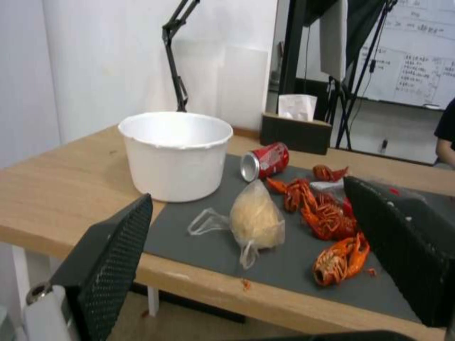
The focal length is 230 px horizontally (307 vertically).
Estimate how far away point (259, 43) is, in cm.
81.2
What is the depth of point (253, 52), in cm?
79.2
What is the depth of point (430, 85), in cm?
230.9
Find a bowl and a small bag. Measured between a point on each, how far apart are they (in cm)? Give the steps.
Bowl: at (176, 149), depth ≈ 38.4 cm
Small bag: at (255, 221), depth ≈ 32.8 cm
Difference across the image ≈ 14.9 cm
Depth difference = 38.4 − 32.8 = 5.6 cm
Straight-line distance = √(difference across the image² + depth difference²) = √(14.9² + 5.6²) = 15.9 cm
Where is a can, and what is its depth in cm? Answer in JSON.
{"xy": [269, 160], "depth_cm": 54.9}
